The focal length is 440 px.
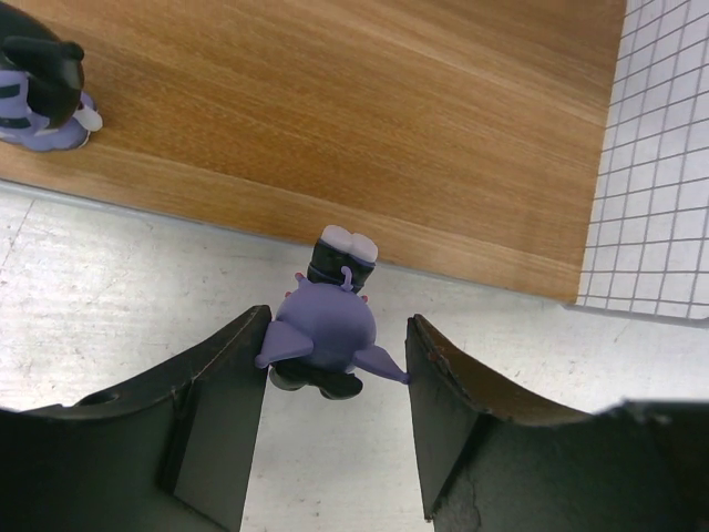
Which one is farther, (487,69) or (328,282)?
(487,69)

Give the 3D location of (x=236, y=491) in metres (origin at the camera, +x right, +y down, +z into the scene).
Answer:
(-0.028, 0.053, 0.105)

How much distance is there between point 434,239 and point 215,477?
0.139m

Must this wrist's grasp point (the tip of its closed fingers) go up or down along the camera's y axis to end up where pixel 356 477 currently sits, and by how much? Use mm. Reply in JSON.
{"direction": "down", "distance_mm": 79}

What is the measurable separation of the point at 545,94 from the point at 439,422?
0.194 m

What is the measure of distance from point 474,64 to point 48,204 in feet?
0.626

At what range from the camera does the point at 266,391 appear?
189 millimetres

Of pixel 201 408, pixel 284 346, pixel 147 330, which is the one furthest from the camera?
pixel 147 330

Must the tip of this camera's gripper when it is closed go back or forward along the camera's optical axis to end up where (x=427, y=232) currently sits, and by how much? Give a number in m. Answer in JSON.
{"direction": "forward", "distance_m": 0.048}

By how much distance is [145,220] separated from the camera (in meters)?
0.172

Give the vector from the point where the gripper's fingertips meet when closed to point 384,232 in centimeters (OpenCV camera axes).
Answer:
(1.9, -3.4, 4.1)

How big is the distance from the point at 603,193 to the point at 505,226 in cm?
6.0

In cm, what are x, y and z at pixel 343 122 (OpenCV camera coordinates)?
(-0.3, -6.3, 18.4)

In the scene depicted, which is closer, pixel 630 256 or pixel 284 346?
pixel 284 346

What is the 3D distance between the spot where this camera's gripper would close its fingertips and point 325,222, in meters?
0.050

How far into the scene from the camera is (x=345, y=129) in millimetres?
184

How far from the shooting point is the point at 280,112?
176 millimetres

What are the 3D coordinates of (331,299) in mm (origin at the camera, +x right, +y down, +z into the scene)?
(-7, 9, 140)

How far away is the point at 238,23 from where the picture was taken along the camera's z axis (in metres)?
0.170

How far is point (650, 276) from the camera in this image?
18.9 cm

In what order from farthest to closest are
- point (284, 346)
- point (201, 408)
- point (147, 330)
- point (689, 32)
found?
point (689, 32)
point (147, 330)
point (284, 346)
point (201, 408)

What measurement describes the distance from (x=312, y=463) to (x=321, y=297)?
9.6 centimetres

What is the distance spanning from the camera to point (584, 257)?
22.6 centimetres

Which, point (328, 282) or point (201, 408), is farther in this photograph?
point (328, 282)

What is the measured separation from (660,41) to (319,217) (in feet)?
0.619

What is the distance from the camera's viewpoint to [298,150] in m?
0.178

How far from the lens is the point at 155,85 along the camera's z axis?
0.161 meters
